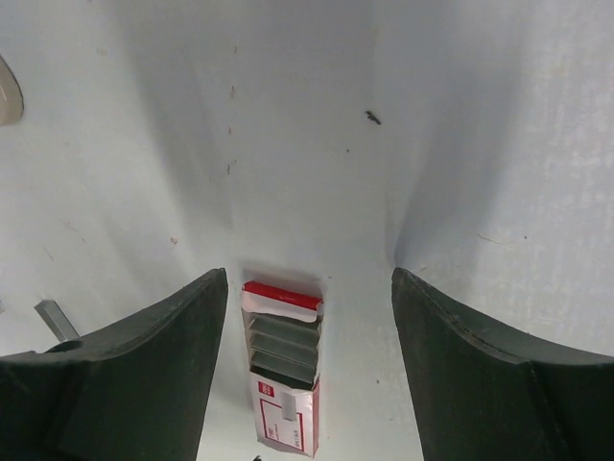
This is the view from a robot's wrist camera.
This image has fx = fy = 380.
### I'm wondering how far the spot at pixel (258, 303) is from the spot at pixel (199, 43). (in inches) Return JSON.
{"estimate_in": 4.5}

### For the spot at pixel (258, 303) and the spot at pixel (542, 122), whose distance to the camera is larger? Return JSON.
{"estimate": "spot at pixel (258, 303)"}

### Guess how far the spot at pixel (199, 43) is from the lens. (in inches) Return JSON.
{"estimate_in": 5.2}

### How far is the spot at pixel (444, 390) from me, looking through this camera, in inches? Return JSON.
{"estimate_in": 3.5}

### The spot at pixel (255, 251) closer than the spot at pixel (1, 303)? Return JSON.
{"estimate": true}

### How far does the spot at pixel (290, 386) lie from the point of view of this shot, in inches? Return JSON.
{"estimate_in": 7.8}

